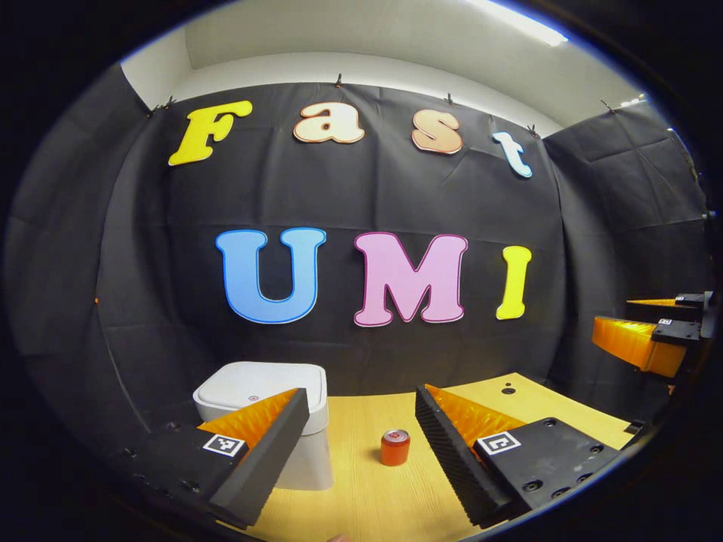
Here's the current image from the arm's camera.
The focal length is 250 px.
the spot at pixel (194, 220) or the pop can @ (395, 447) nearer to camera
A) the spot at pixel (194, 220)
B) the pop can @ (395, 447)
B
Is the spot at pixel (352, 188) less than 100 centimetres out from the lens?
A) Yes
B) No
A
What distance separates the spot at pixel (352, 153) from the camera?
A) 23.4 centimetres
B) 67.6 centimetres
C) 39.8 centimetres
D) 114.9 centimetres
B
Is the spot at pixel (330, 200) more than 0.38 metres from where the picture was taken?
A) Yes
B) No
A
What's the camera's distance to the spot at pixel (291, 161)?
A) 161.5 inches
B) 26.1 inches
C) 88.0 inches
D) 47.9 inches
B
